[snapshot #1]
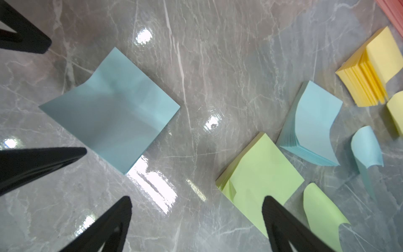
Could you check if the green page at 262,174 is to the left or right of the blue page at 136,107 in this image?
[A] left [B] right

B

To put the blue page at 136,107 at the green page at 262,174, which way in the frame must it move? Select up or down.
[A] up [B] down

B

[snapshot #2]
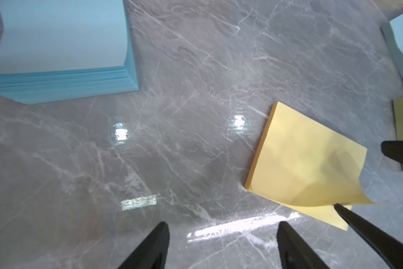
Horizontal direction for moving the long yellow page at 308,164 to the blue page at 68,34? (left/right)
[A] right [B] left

B

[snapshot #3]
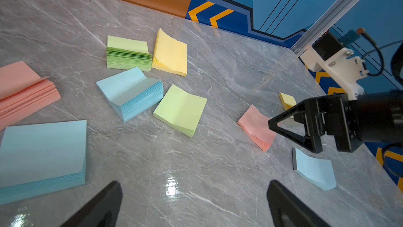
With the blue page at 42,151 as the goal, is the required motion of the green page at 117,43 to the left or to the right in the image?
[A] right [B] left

B

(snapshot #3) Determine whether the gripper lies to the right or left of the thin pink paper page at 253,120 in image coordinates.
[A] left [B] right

A

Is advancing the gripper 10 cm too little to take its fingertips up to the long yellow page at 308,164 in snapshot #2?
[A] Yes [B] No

B

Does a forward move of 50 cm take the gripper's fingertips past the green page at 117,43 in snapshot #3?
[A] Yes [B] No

A

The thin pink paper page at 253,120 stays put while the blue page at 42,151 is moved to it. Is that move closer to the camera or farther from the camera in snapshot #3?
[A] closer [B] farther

B

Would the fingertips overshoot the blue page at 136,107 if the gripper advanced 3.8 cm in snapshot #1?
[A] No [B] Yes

A

